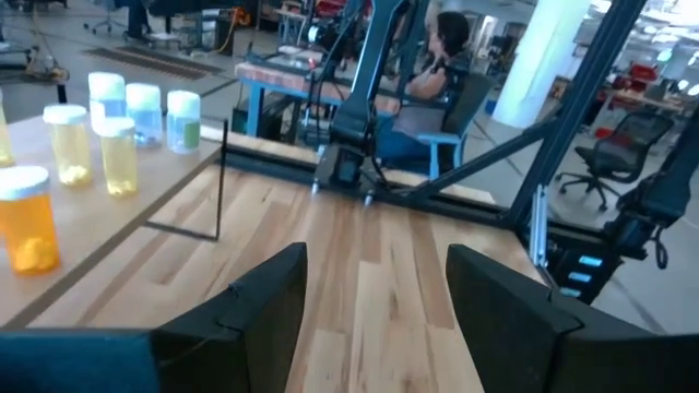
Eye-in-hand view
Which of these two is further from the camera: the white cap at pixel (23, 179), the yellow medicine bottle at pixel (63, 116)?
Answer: The farther one is the yellow medicine bottle.
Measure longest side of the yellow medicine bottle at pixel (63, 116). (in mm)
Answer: around 66 mm
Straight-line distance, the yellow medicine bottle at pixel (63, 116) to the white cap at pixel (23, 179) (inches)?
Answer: My estimate is 4.4 in.
